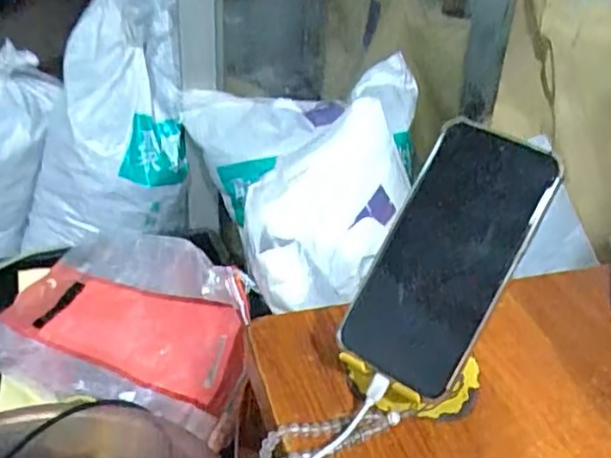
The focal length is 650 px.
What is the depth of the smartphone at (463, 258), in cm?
40.2
